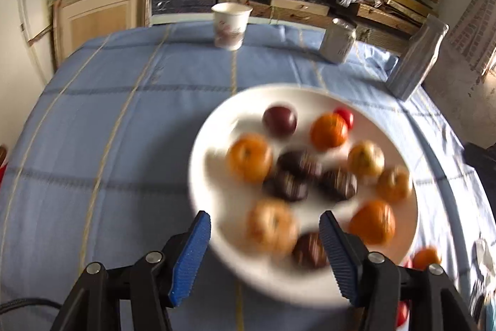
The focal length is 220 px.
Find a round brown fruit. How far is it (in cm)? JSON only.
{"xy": [249, 157], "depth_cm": 19.0}
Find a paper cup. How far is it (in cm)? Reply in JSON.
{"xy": [229, 16], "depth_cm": 31.3}
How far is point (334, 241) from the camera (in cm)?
9.2
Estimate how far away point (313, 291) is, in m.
0.15
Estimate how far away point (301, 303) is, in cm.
16.3
